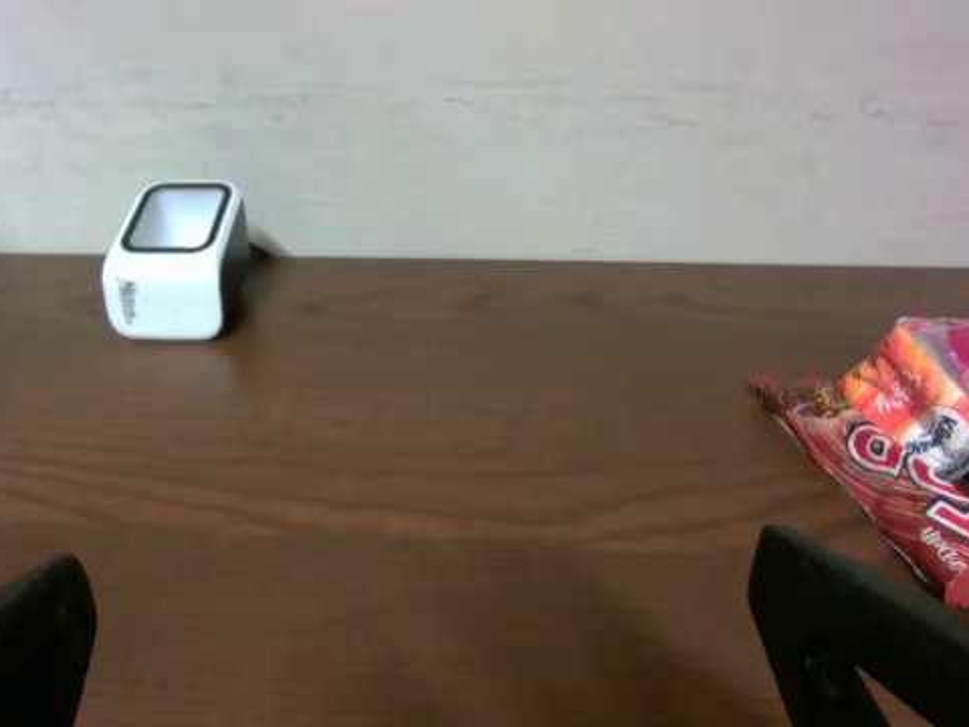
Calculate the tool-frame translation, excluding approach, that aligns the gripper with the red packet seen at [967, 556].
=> 9.4 in right, 4.7 in down
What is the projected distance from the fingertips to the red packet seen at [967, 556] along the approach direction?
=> 5.8 in
